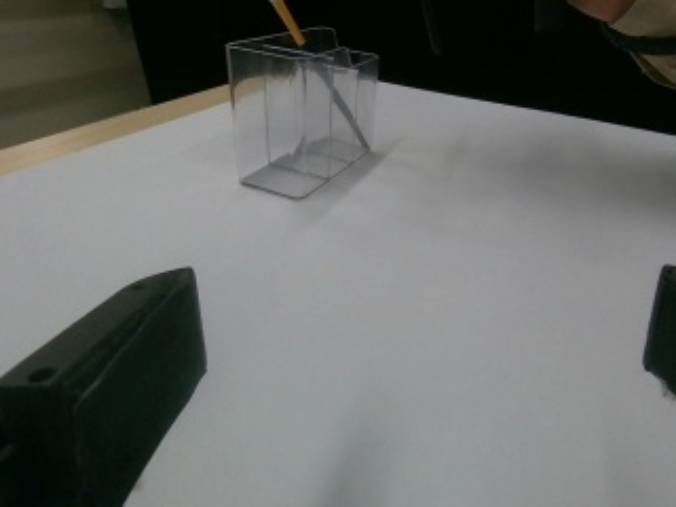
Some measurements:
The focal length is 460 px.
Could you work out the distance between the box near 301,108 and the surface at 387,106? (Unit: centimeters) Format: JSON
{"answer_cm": 26.9}
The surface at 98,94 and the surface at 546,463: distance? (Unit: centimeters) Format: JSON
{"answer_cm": 179.8}
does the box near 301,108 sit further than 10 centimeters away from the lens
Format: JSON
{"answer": true}
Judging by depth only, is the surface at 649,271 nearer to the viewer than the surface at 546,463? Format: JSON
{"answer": false}
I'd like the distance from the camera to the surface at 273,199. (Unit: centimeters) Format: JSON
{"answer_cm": 34.5}
